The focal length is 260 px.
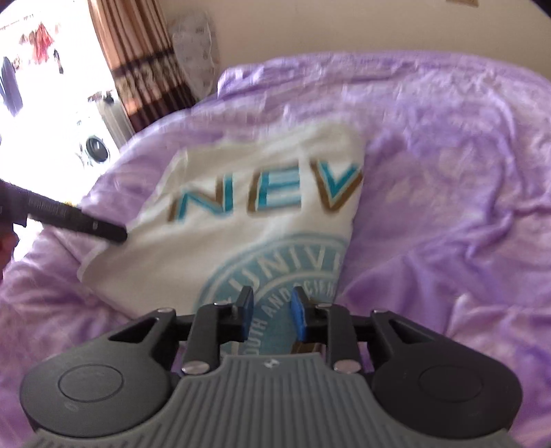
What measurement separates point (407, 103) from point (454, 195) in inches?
10.29

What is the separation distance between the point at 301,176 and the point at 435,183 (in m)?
0.159

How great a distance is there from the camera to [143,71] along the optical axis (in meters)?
1.248

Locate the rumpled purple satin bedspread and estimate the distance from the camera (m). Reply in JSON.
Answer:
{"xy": [448, 207], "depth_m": 0.222}

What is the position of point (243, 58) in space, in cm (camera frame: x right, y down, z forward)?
(-22.8, -132.3, 165.2)

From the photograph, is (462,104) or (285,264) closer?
(285,264)

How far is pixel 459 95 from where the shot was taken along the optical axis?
1.285 ft

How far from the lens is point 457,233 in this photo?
0.621 feet

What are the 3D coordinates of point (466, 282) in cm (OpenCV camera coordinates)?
(14.6, 3.8, 15.3)

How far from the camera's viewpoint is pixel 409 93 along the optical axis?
17.29 inches

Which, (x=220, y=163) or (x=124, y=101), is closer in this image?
(x=220, y=163)

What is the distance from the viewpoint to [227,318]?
0.091m

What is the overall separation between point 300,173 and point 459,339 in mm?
219

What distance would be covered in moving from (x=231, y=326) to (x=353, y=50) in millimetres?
1891

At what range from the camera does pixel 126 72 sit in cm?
116.8

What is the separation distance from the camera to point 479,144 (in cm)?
26.8

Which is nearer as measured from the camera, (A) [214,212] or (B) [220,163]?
(A) [214,212]

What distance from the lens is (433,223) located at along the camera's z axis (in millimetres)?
215
